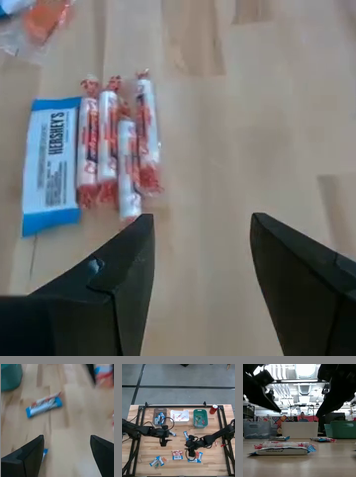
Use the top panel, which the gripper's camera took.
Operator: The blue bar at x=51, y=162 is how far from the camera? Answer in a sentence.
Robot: Looking through the camera, the blue bar at x=51, y=162 is about 7.6 inches away.
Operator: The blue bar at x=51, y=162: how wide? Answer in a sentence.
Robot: To grasp the blue bar at x=51, y=162, the gripper must open about 1.3 inches.
